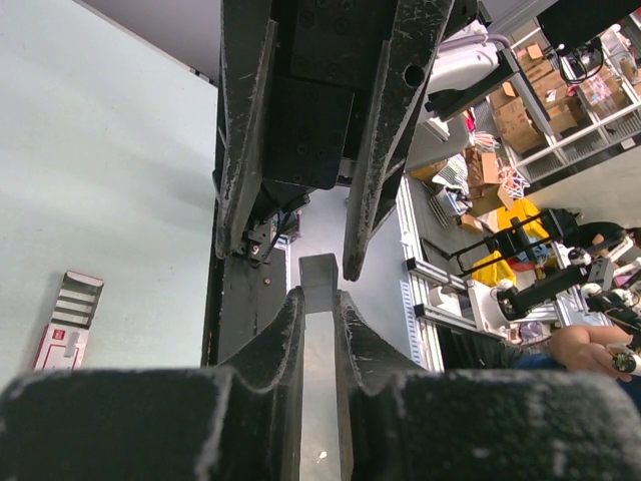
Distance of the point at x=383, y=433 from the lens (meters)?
0.03 metres
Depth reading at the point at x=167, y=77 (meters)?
0.65 metres
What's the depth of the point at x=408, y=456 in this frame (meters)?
0.03 metres
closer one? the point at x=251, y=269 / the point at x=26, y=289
the point at x=26, y=289
